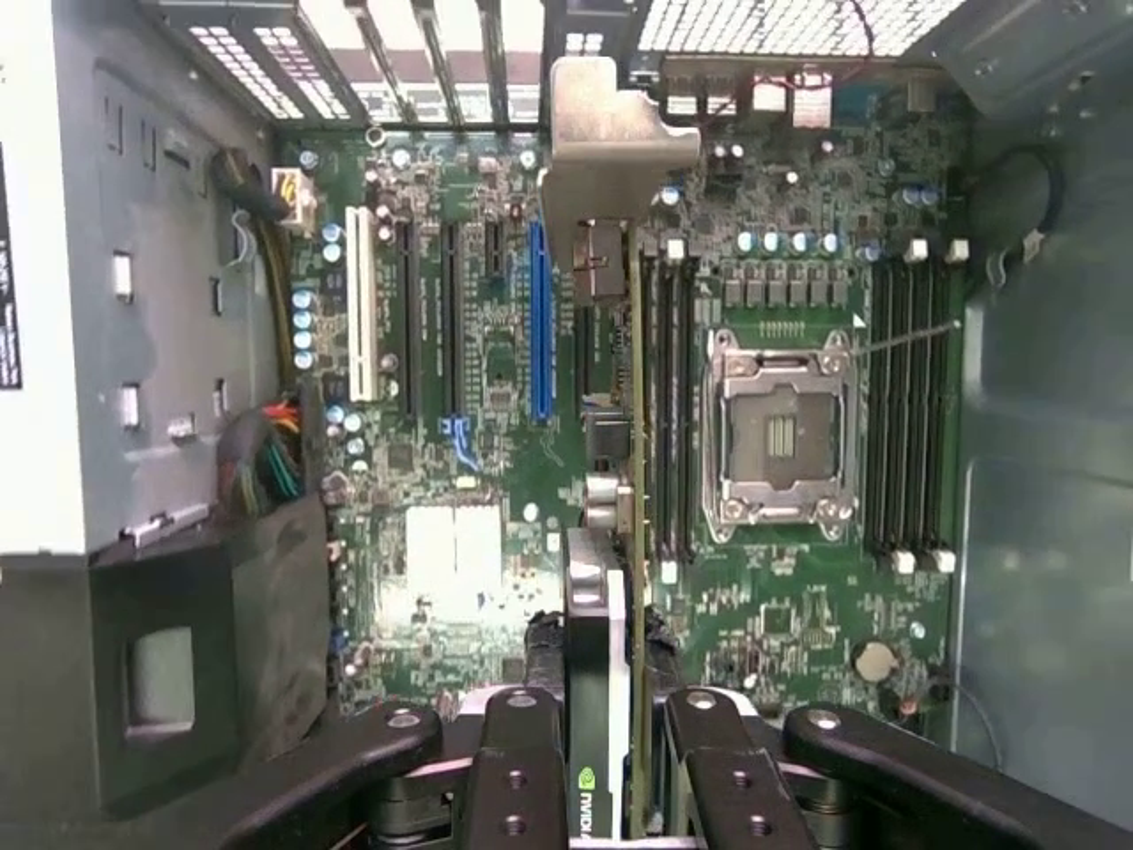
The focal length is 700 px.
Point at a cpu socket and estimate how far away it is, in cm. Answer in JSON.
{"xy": [776, 408], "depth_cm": 33.4}
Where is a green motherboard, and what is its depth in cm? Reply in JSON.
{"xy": [776, 243], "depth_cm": 32.3}
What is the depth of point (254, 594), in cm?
23.3
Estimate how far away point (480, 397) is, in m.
0.329
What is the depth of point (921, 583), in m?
0.348
